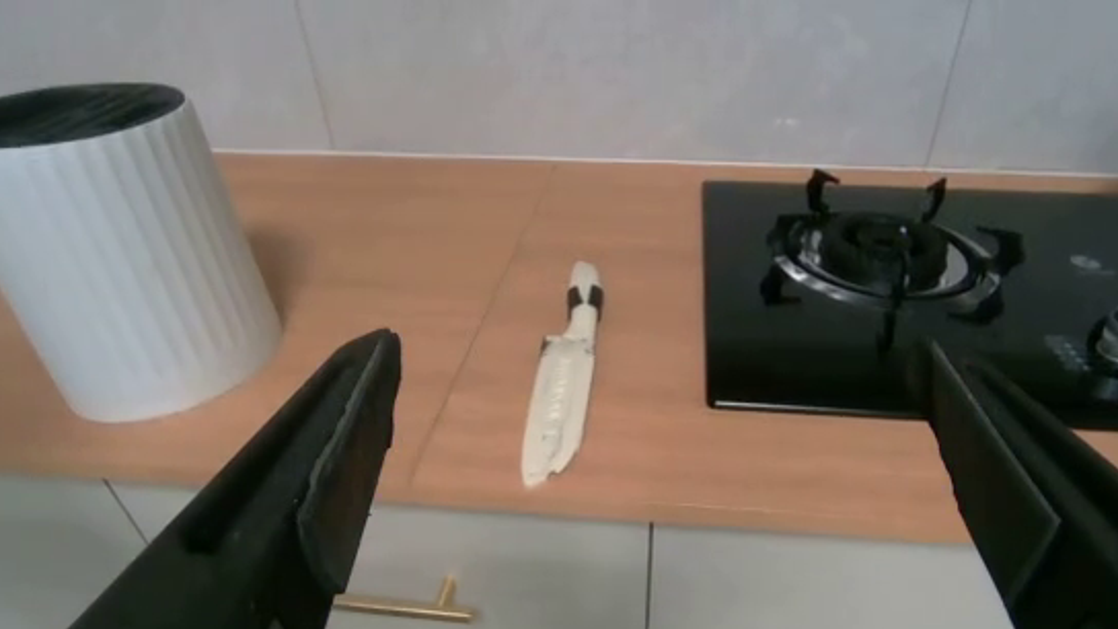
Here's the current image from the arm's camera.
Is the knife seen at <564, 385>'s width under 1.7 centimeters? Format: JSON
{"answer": false}

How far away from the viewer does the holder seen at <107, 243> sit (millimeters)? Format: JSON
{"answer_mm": 412}

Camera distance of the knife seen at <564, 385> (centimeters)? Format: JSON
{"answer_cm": 44.8}

